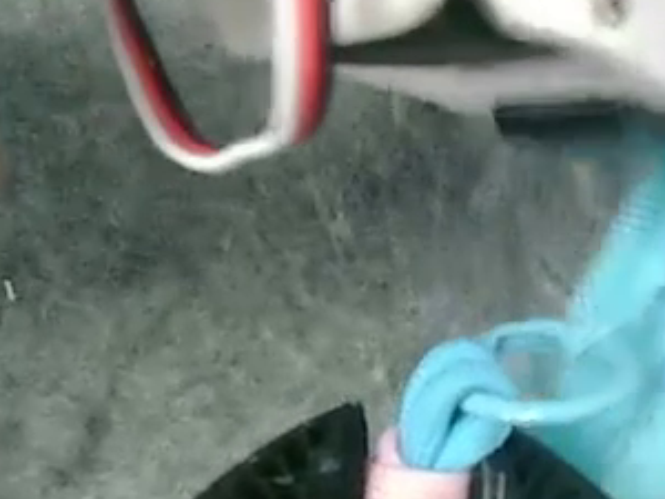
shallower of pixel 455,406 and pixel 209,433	pixel 455,406
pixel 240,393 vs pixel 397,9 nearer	pixel 397,9
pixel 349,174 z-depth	23.6 centimetres
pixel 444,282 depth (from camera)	23.5 centimetres
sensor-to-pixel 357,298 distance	23.5 centimetres
